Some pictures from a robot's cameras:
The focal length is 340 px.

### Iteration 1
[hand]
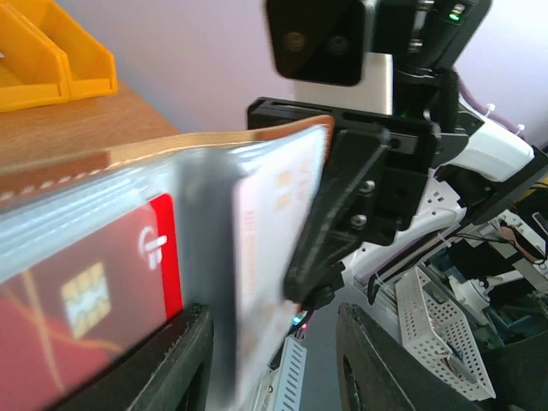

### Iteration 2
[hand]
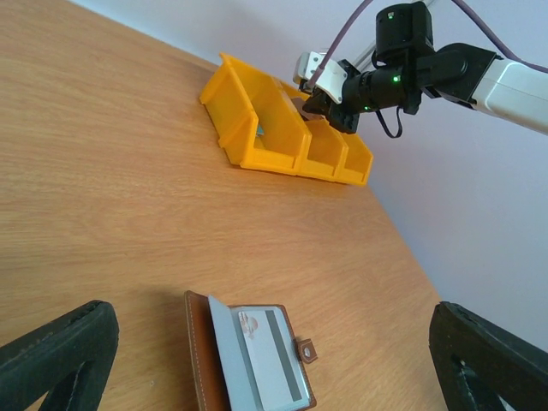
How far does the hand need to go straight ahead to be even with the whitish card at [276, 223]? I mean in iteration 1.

Approx. 2 cm.

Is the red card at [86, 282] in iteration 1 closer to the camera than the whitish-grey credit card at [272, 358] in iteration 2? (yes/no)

Yes.

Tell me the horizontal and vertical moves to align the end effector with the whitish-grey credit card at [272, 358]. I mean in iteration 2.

0 cm left, 19 cm down.

